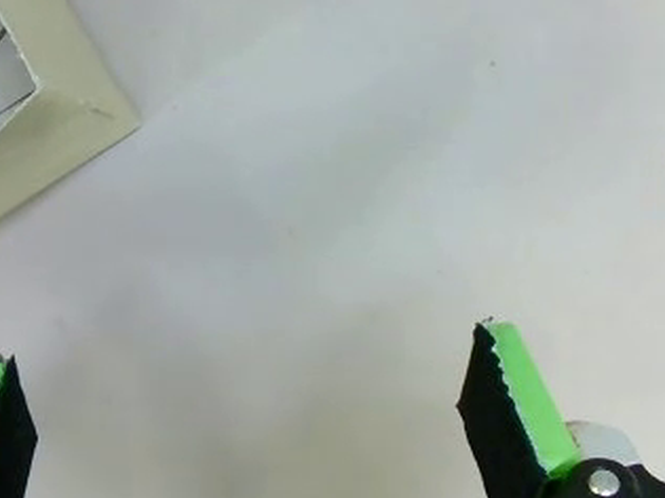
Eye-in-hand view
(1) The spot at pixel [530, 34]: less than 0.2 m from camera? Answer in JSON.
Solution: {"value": false}
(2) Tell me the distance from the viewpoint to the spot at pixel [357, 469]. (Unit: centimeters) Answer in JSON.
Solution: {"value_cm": 24.3}
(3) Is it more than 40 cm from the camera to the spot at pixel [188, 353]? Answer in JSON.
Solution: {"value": false}
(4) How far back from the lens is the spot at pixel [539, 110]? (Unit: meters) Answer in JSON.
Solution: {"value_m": 0.239}
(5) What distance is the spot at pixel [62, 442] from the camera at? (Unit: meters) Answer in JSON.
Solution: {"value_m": 0.240}
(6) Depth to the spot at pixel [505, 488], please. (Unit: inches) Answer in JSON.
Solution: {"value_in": 4.6}
